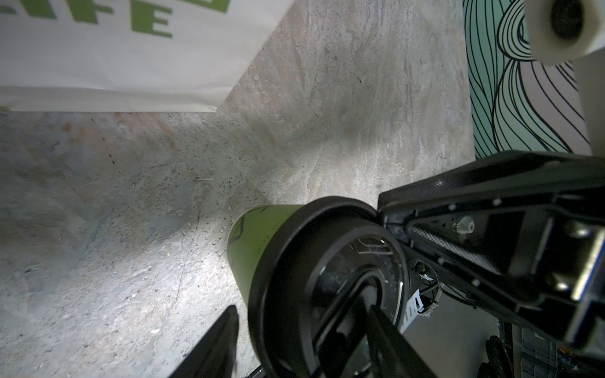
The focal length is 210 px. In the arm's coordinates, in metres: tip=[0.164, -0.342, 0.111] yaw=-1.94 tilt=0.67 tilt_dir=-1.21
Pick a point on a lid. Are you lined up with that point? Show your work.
Lid: at (327, 278)
Where the gripper would land, going straight down: (296, 317)
Error right in the image ≈ 0.005 m
Error up in the image ≈ 0.020 m
Image right, in the arm's axes = (cos(yaw), sin(yaw)) = (cos(-1.94), sin(-1.94)) = (-0.361, -0.933)
Image up, in the arm's axes = (-sin(yaw), cos(yaw)) = (0.933, -0.361)
Move = error right × image right + error up × image up = 0.005 × (-0.361, -0.933) + 0.020 × (0.933, -0.361) = (0.017, -0.012) m
Target = tip + move = (0.164, -0.342) + (0.017, -0.012) = (0.181, -0.354) m
Length of the move = √(0.017² + (-0.012)²) = 0.021 m
Lined up (within 0.02 m)? 0.021 ≥ 0.02, so no
